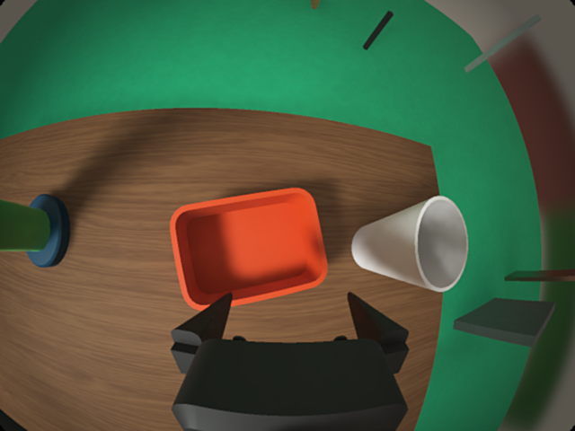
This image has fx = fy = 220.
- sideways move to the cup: right by 9 cm
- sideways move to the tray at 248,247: left by 4 cm
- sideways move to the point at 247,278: left by 4 cm
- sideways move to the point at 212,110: left by 9 cm
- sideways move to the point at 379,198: right by 12 cm
